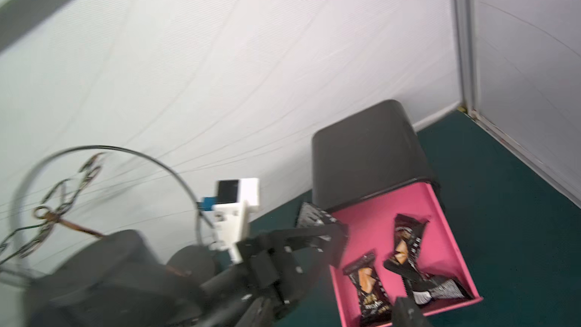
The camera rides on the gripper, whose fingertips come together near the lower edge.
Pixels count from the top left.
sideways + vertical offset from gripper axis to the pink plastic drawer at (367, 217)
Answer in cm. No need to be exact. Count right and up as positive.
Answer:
7, -16
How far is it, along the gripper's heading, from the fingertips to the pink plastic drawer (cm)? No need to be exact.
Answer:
27
